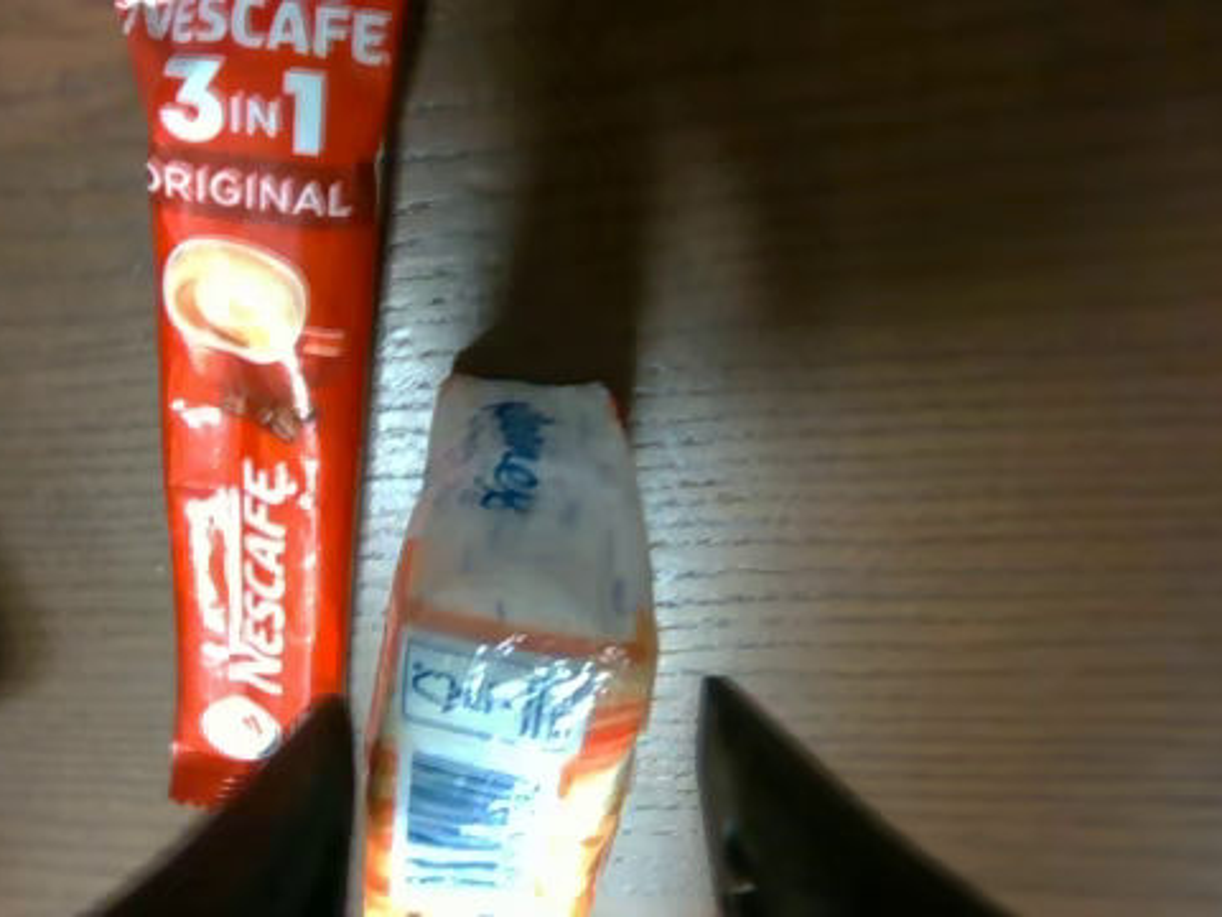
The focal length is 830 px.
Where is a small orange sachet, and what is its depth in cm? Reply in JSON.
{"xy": [510, 666], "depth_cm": 7.9}
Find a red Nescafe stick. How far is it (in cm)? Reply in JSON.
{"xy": [266, 383], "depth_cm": 10.7}
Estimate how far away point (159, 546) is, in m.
0.14
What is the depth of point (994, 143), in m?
0.10
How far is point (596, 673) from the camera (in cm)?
7.9
